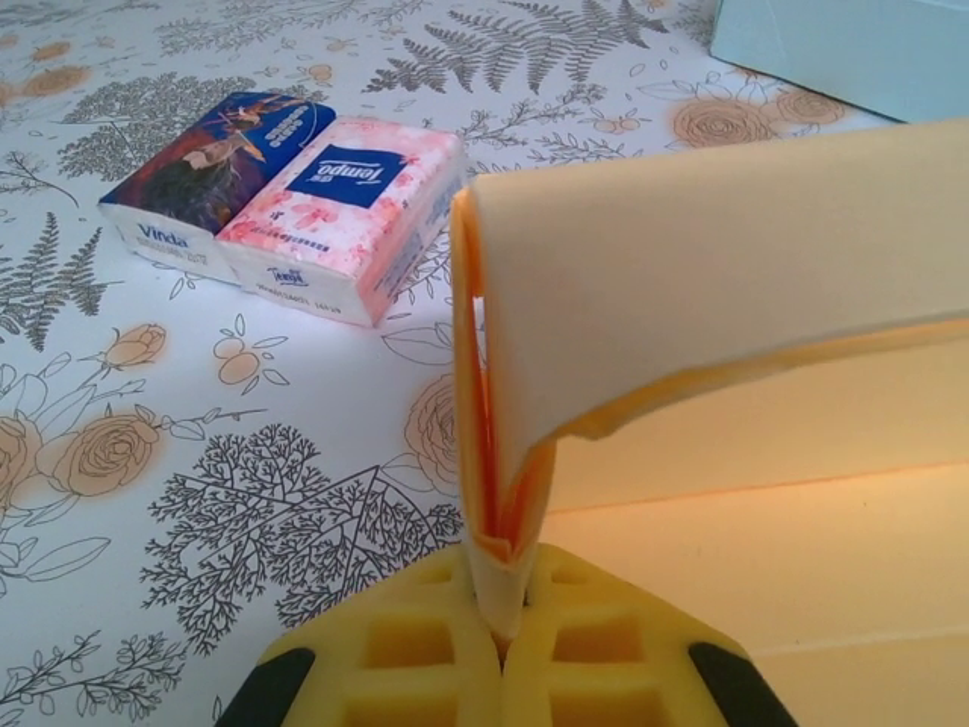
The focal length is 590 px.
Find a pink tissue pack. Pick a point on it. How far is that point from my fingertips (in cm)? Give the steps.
Where the fingertips would meet: at (501, 580), depth ≈ 9.4 cm
Pink tissue pack: at (327, 243), depth ≈ 17.3 cm
Forward = object depth − fingertip depth = 17.3 − 9.4 = 7.9 cm
Right of the fingertips ≈ -4.9 cm
Down from the fingertips ≈ -7.0 cm
Straight-line distance = √(forward² + right² + down²) = √(7.9² + (-4.9)² + (-7.0)²) = 11.6 cm
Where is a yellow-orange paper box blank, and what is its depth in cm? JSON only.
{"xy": [759, 296], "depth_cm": 5.6}
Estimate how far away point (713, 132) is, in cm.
24.3
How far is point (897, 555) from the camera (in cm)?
13.2
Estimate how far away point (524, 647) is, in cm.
6.4
